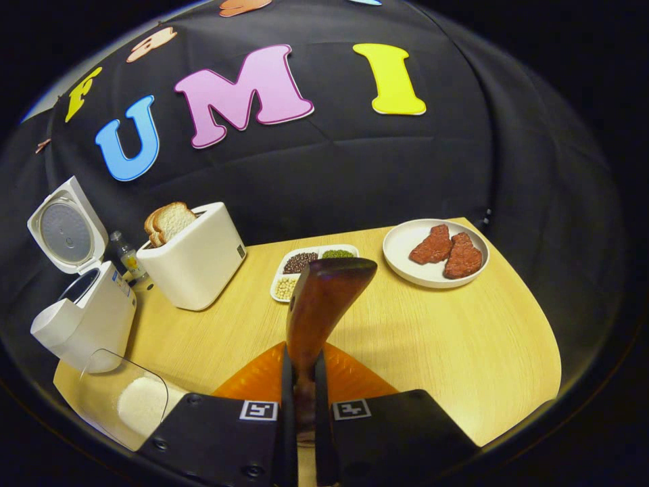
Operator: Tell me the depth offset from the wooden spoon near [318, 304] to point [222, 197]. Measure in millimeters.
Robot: ~493 mm
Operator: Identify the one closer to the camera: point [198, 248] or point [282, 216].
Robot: point [198, 248]
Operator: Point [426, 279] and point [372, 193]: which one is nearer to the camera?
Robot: point [426, 279]
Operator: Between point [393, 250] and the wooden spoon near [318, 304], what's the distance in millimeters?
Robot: ~353 mm
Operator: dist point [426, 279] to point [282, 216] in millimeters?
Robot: ~443 mm
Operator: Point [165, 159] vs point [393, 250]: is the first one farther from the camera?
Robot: yes
